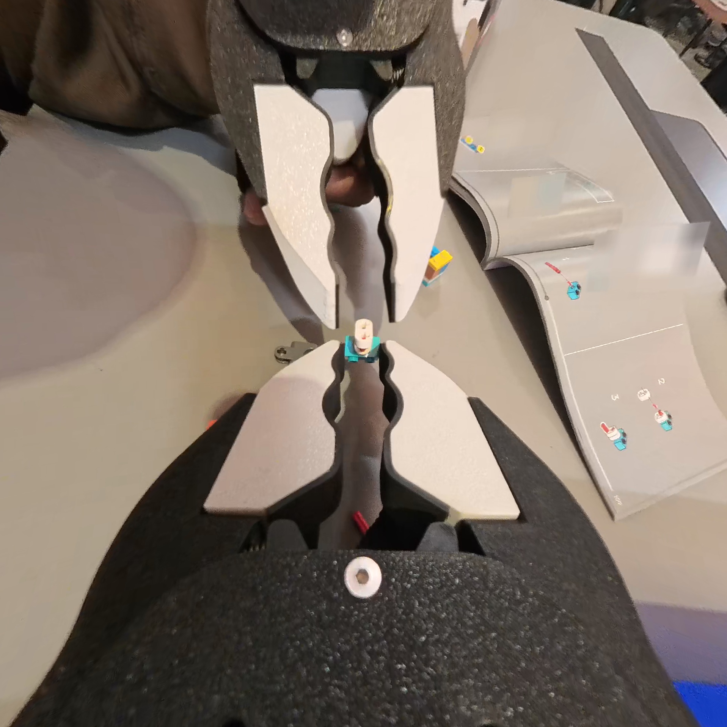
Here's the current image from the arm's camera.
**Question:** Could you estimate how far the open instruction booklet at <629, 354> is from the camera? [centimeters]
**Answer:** 20.4 centimeters.

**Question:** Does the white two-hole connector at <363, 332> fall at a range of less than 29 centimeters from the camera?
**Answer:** Yes.

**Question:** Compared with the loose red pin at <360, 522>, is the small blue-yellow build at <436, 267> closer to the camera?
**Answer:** No.

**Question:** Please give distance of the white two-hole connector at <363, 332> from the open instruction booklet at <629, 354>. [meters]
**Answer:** 0.192 meters.

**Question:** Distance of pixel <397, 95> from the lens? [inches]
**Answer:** 4.7 inches.

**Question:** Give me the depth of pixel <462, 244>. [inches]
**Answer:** 9.3 inches.

